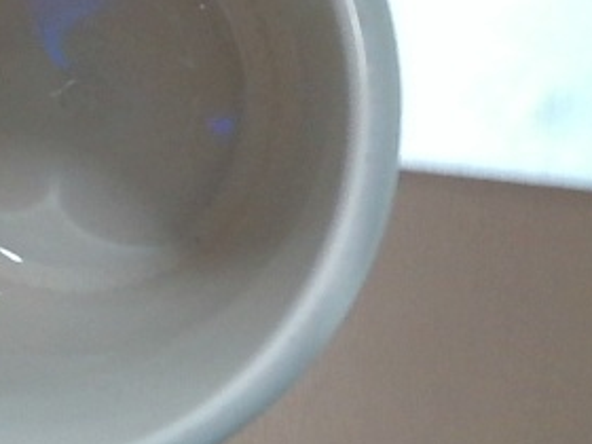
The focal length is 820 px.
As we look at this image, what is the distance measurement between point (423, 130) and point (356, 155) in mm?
109

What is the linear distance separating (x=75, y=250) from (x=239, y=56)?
0.180 ft

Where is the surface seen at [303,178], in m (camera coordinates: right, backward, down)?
(0.001, -0.174, -0.009)

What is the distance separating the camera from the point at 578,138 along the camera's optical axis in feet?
0.933

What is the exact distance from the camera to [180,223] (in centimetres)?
18.1

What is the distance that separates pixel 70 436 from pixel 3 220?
0.078 metres

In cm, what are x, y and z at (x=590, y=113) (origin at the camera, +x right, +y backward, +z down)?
(9.6, -28.3, -3.6)

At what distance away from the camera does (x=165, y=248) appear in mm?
180

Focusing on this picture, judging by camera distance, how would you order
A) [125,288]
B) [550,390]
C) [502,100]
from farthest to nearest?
[550,390] > [502,100] > [125,288]

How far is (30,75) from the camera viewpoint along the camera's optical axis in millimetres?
168

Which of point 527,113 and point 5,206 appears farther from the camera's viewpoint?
point 527,113

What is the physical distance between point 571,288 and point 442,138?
0.230 ft

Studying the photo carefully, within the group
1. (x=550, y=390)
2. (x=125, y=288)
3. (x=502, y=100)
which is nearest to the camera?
(x=125, y=288)

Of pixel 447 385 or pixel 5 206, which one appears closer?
pixel 5 206

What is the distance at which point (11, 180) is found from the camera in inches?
6.72

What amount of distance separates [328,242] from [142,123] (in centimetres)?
4.8

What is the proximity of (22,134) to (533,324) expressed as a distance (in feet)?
0.642

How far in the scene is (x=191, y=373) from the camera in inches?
4.62

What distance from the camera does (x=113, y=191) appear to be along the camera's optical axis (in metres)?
0.177

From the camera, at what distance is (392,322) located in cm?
28.9

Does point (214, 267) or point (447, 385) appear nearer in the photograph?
point (214, 267)

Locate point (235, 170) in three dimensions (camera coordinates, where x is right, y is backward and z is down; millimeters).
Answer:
(-13, -178, -11)

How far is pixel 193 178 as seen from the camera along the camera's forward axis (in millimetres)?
180
